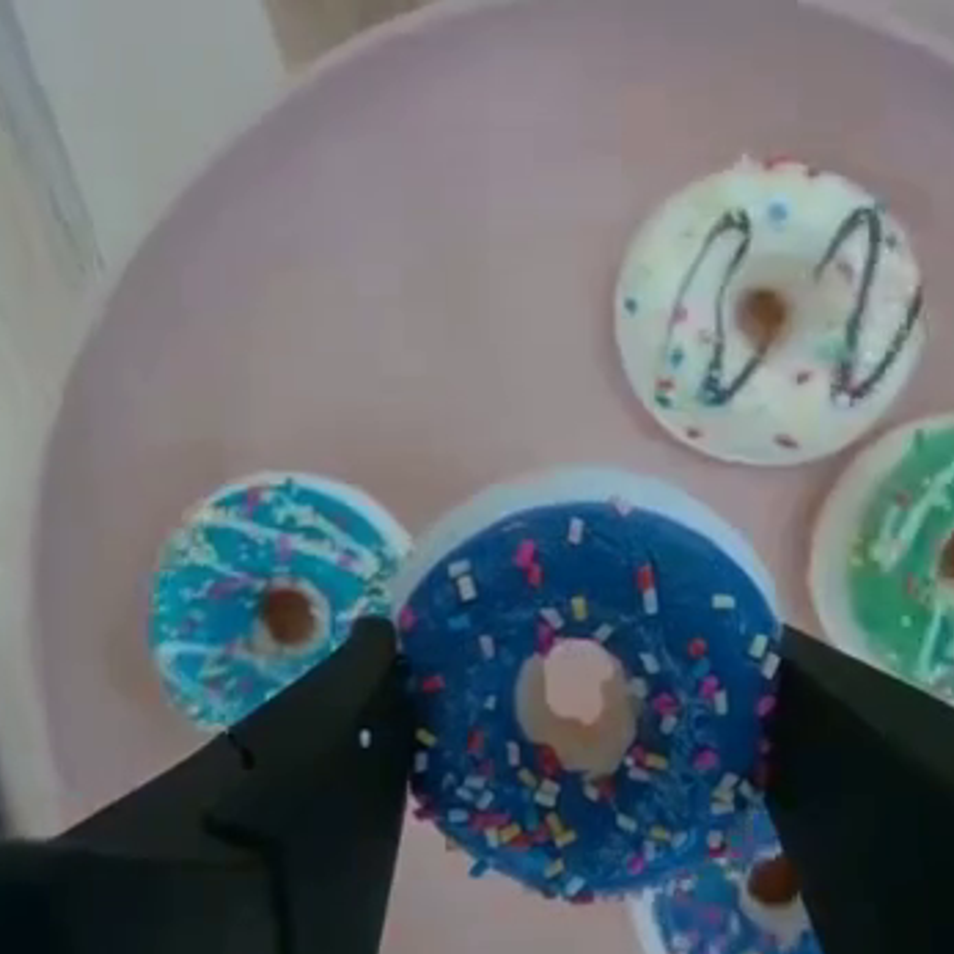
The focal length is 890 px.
narrower than 2.6 centimeters, the blue-iced donut at (584, 553)?
A: Yes
B: No
B
To grasp the cream donut at (773, 328), what opening width is needed?
A: 9.2 centimeters
B: 1.3 centimeters
C: 2.5 centimeters
D: 4.8 centimeters
D
How long would a straight line from the cream donut at (773, 328) to the blue-iced donut at (584, 553) be?
A: 5.0 centimeters
B: 7.1 centimeters
C: 10.2 centimeters
D: 14.6 centimeters
B
